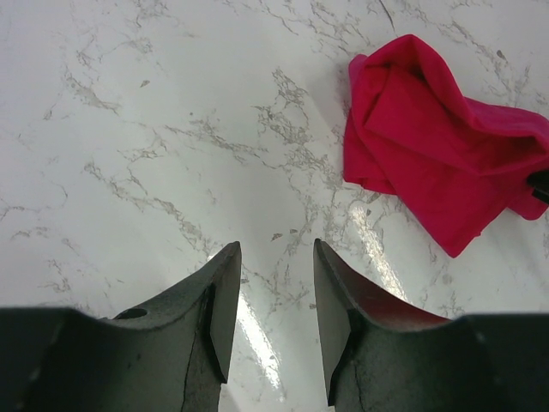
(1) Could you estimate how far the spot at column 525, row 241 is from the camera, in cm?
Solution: Close to 41.2 cm.
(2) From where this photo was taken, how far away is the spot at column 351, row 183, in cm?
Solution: The depth is 39.5 cm.
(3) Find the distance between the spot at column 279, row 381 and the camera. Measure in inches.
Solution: Roughly 15.1 in from the viewpoint.
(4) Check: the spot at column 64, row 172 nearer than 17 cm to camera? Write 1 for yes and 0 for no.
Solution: 0
